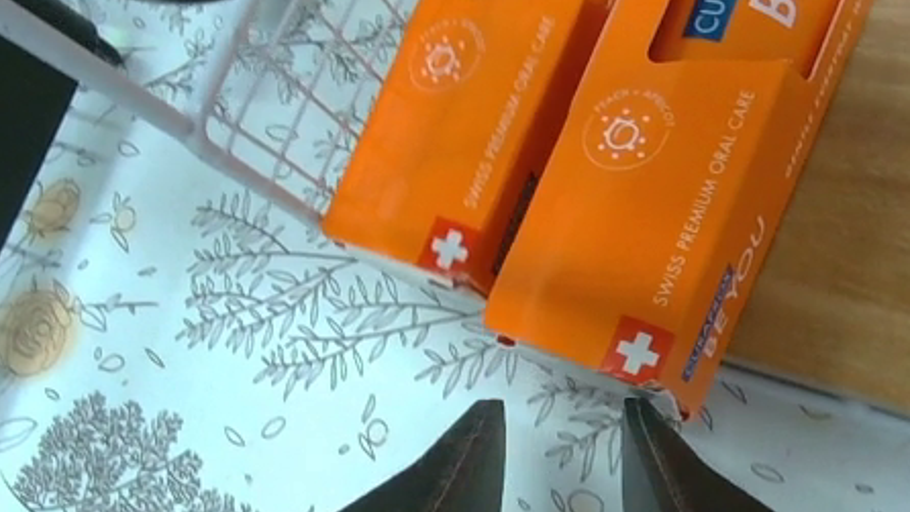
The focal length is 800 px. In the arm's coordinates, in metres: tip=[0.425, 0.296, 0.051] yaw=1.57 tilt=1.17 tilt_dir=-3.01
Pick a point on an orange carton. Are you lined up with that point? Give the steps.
Orange carton: at (741, 7)
Spot straight below the gripper: (607, 442)
Offset right in the picture ≈ 0.038 m
Offset up in the picture ≈ 0.074 m
Picture right, in the arm's axes = (cos(yaw), sin(yaw)) = (cos(1.57), sin(1.57)) = (0.001, 1.000)
Picture up, in the arm's axes = (-sin(yaw), cos(yaw)) = (-1.000, 0.001)
Move = offset right · picture right + offset up · picture up = 0.038 · (0.001, 1.000) + 0.074 · (-1.000, 0.001) = (-0.074, 0.038) m
Goal = tip + move = (0.425, 0.296) + (-0.074, 0.038) = (0.351, 0.334) m
Distance to move = √((-0.074)² + 0.038²) = 0.083 m
Lined up (within 0.02 m)? 0.083 ≥ 0.02, so no
